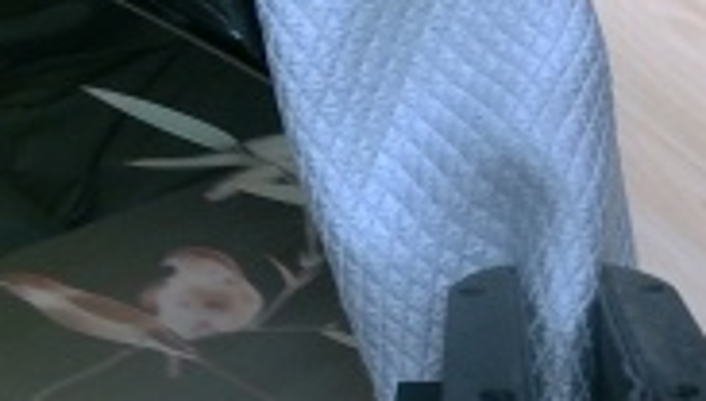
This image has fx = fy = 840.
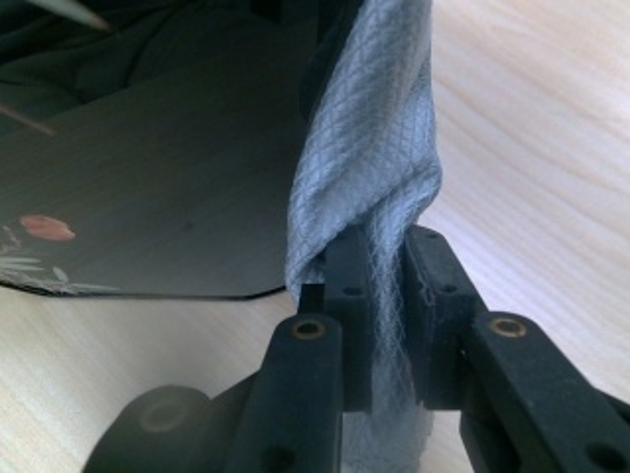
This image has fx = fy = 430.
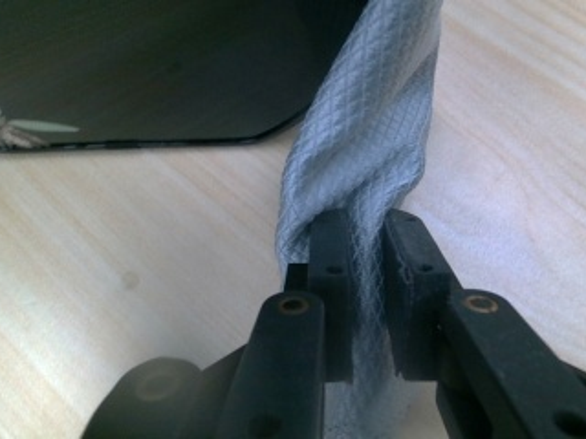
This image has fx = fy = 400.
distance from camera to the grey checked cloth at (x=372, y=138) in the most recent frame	10 cm
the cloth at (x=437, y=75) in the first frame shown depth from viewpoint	10 cm
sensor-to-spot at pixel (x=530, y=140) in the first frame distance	10 cm
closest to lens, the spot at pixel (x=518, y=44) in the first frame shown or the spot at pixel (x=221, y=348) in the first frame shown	the spot at pixel (x=518, y=44) in the first frame shown
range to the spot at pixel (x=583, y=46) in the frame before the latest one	23 cm
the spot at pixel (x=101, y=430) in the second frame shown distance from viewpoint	20 cm
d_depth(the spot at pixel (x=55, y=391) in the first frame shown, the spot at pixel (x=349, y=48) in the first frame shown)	11 cm
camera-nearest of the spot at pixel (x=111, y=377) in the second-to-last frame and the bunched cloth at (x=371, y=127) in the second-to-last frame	the bunched cloth at (x=371, y=127) in the second-to-last frame
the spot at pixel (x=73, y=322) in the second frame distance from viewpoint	22 cm
